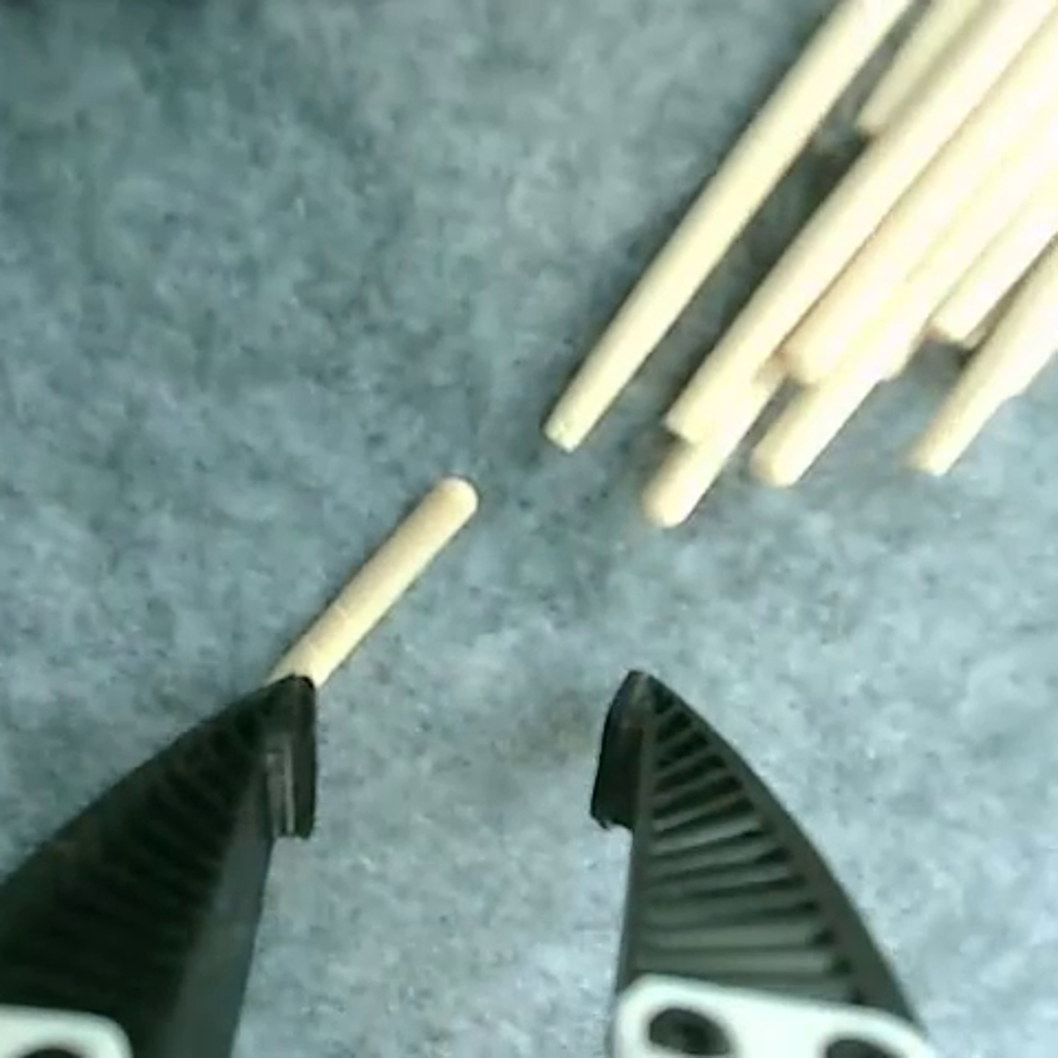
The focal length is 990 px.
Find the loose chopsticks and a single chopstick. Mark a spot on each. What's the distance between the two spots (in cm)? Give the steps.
Loose chopsticks: at (827, 309), depth ≈ 11.3 cm
Single chopstick: at (389, 578), depth ≈ 12.3 cm
Offset across the image ≈ 5.9 cm
Depth offset = 12.3 − 11.3 = 1.0 cm
Straight-line distance = √(offset across the image² + depth offset²) = √(5.9² + 1.0²) = 6.0 cm
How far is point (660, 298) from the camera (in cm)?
11.5
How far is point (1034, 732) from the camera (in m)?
0.14
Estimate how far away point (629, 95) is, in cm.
11.2
